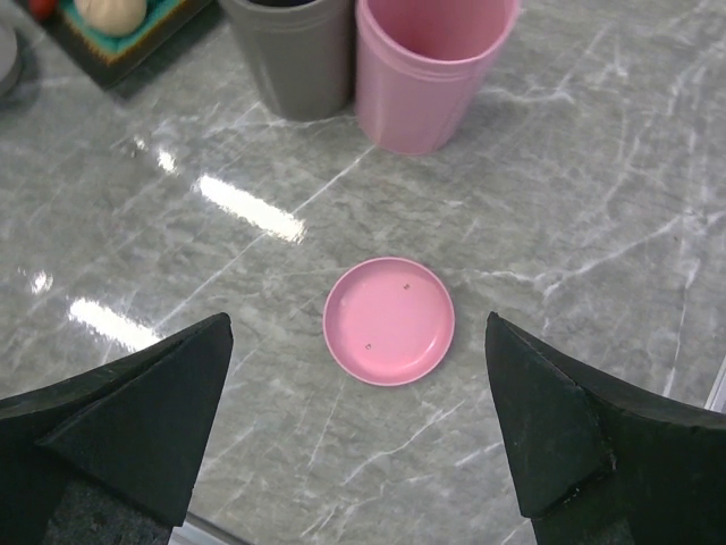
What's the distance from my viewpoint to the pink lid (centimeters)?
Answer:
40.3 centimeters
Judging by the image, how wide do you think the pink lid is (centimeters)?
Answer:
11.2 centimeters
